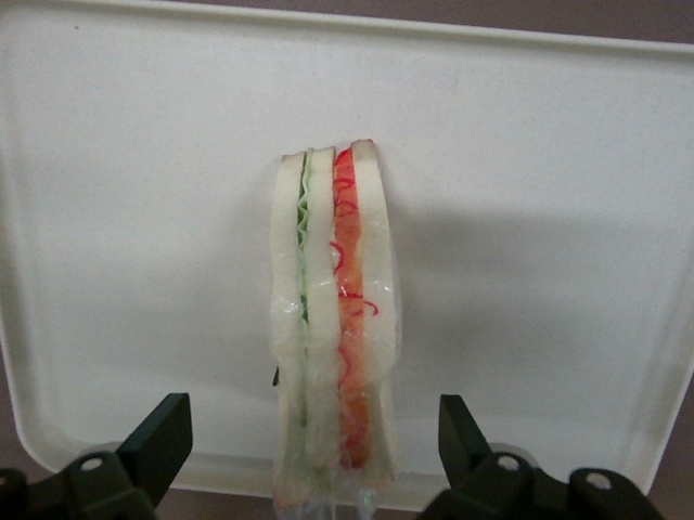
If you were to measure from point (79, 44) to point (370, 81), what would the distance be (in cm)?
13.8

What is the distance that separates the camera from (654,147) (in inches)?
7.93

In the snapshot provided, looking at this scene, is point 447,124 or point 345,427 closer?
point 345,427

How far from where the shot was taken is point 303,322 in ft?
0.513

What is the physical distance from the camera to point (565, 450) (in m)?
0.253

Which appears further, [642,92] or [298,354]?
[642,92]

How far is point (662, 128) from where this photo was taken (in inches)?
7.83

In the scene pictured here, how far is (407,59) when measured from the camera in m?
0.194

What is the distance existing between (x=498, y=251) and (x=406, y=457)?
0.456 feet

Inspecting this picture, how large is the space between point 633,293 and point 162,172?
0.255m

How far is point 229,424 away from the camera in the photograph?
25.7cm

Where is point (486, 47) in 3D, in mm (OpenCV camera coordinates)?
(63, -100, 192)

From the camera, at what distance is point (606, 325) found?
0.229 meters

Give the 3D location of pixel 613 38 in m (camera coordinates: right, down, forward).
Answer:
(0.119, -0.103, 0.189)

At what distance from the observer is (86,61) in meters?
0.200

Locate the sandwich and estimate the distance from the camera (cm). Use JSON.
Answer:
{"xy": [331, 325], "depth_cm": 15.5}

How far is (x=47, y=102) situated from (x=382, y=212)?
175 millimetres

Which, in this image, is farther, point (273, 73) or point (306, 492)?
point (273, 73)
